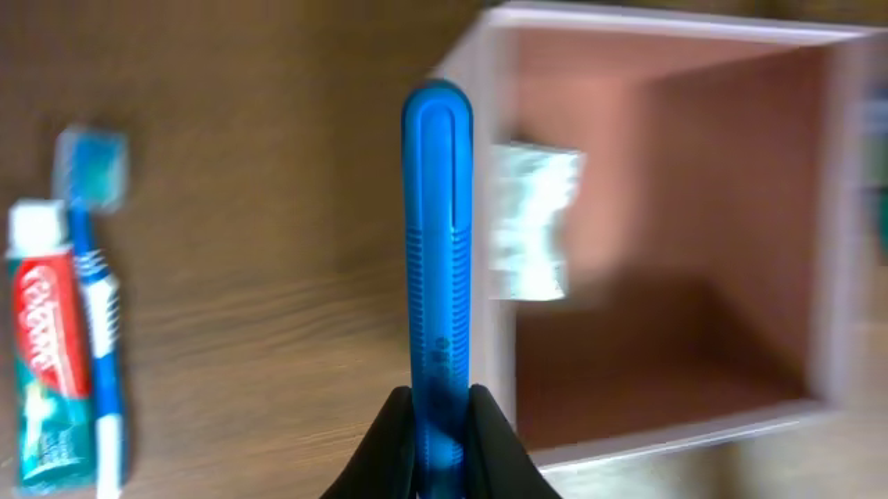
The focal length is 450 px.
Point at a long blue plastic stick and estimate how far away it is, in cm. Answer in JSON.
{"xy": [437, 250], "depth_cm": 7.0}
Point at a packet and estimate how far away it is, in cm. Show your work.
Position in the image: (534, 221)
Edges: (528, 300), (536, 145)
Apparent span = √((536 − 528)² + (300 − 145)²) = 155 px
Actual span ≈ 8.4 cm
Distance from the camera = focal length × actual span / apparent span = 450 × 8.4 / 155 = 24.4 cm
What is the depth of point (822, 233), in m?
0.233
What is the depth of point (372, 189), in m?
0.253
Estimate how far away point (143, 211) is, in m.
0.226
